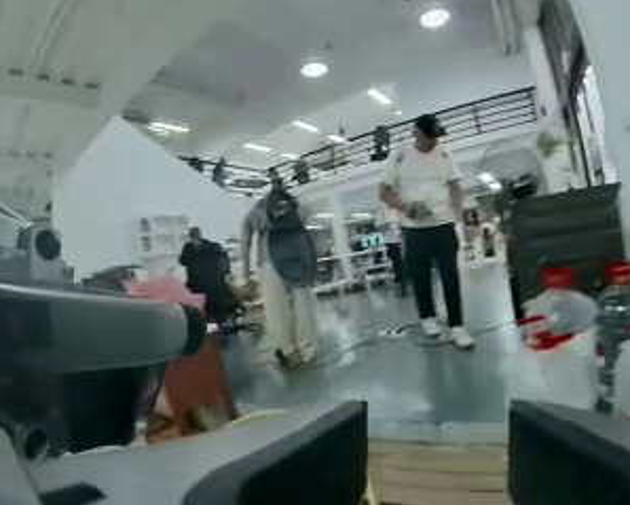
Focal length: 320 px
The depth of point (165,184) is 5.5 m.
Measured point to point, point (554,11) and point (499,20) are 1.4 m apart.
Checking point (375,474) against point (578,85), the farther from the camera turns out to be point (578,85).
The scene depth at point (197,189) is 6.1 m.
The estimated depth of point (535,189) from the camera is 1.9 m.
Looking at point (499,20) and point (554,11), the camera sits closer to point (554,11).
Going straight from point (535,189) to point (165,184) covers 5.5 m.
The Euclidean distance from point (197,189) to point (375,474) measures 5.9 m.
